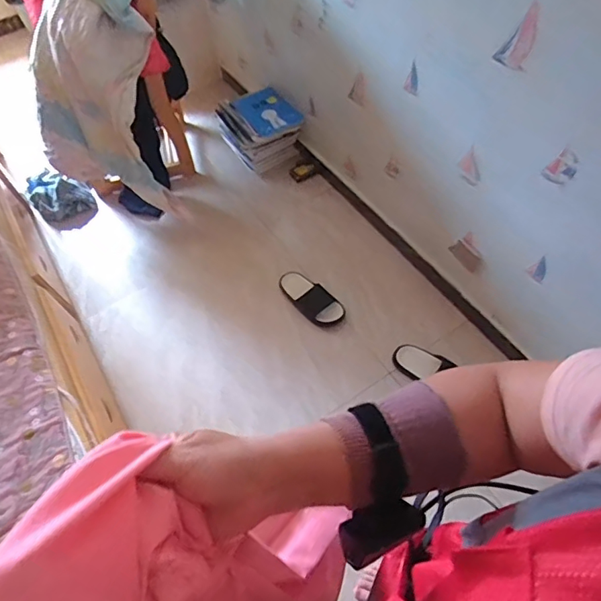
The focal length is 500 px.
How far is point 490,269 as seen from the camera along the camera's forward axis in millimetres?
1358

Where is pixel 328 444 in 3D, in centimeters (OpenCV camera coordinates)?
(2.1, 10.8, 37.5)

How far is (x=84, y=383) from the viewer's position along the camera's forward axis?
1349 mm

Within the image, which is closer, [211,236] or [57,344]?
[57,344]

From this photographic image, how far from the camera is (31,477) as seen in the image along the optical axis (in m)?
1.08

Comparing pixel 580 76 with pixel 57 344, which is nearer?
pixel 580 76

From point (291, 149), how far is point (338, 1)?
67.1 centimetres

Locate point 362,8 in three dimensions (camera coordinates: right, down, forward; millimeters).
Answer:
(165, -776, 1320)

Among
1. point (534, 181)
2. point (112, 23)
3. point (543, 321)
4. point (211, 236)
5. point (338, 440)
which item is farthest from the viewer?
point (211, 236)

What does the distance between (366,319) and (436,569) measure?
3.890 feet

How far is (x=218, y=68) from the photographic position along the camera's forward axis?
2.25m

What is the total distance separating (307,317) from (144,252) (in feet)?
2.14

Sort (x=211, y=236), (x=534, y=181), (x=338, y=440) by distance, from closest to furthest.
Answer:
(x=338, y=440), (x=534, y=181), (x=211, y=236)

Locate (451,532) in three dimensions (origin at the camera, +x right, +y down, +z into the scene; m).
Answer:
(0.143, 0.219, 0.469)

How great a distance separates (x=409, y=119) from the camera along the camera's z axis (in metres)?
1.38

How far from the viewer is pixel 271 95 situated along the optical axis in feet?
6.43

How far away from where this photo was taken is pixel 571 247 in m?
1.09

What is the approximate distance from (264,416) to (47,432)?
0.59 metres

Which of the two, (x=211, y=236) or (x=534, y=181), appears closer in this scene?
(x=534, y=181)

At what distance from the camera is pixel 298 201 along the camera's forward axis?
1890mm

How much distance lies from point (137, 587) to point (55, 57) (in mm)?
1608

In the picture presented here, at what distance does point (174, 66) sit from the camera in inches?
68.21

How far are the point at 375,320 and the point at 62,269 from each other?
1.14m
